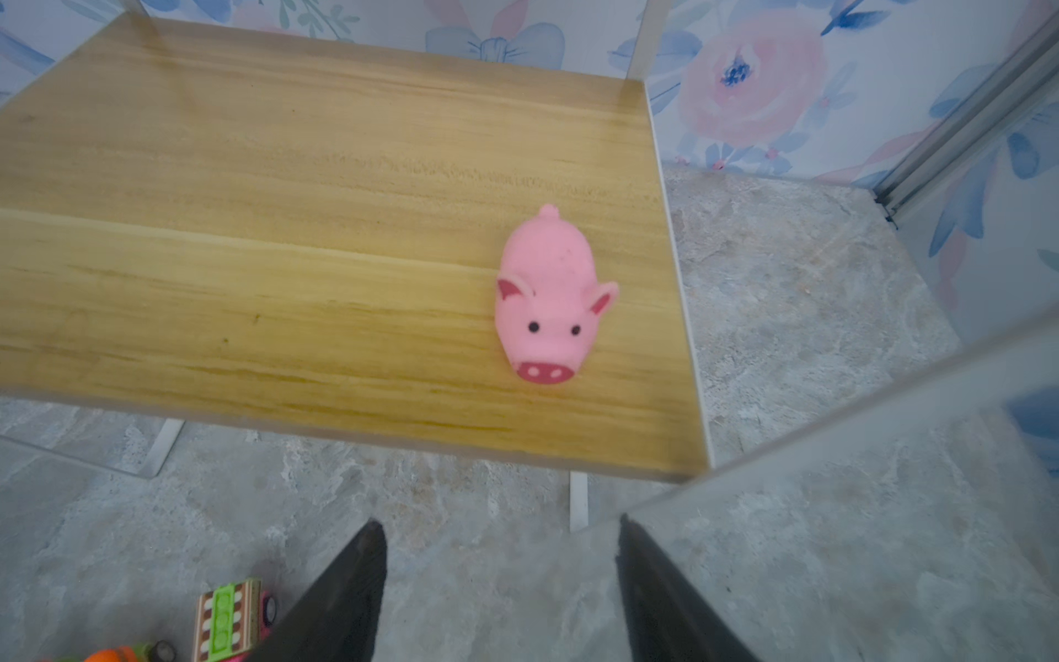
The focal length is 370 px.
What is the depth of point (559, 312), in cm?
9.7
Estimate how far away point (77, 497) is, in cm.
23.5
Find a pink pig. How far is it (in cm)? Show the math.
Position in the image: (553, 302)
Edges: (512, 365), (581, 233)
Span in pixels = √((581 - 512)² + (365 - 233)²) = 149 px
True span ≈ 4.2 cm
Distance = focal length · true span / span in pixels = 370 · 4.2 / 149 = 10.4 cm
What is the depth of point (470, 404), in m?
0.109
